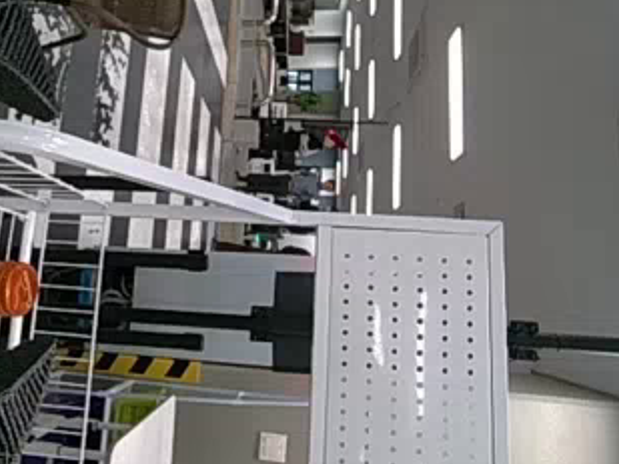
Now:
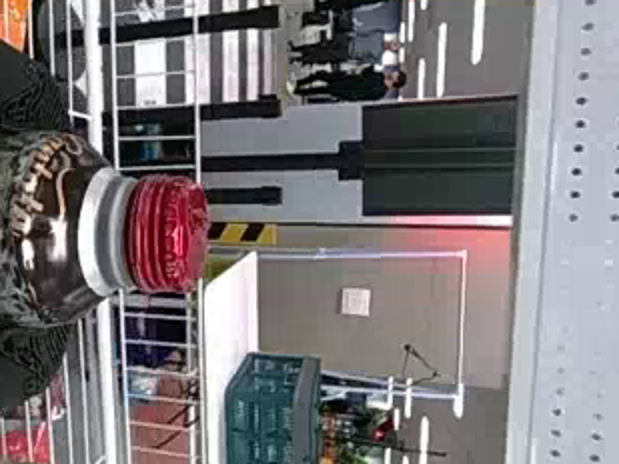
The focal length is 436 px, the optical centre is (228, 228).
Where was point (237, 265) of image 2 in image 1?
[152, 415]
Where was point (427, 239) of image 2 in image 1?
hidden
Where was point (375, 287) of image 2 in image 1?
[290, 434]
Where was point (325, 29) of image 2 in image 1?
[269, 162]
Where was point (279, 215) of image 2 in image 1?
[201, 357]
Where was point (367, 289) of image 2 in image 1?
[284, 434]
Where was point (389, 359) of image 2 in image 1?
out of view
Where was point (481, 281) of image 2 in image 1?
hidden
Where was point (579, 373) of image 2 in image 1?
out of view
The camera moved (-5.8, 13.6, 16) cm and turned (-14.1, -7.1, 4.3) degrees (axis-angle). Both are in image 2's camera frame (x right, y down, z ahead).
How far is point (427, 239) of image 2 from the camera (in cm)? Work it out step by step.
In image 1: hidden, so can't triangulate
Estimated depth ~ 186.0 cm
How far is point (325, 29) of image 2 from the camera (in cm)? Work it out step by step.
In image 1: (269, 162)
Lens distortion: small
With the camera's turn undone = (269, 162) rotated by (14.1, 7.1, -4.3) degrees = (320, 37)
Parallax in y = 37 - 29 = 8 px, too small to triangulate
Estimated depth ~ 752.7 cm
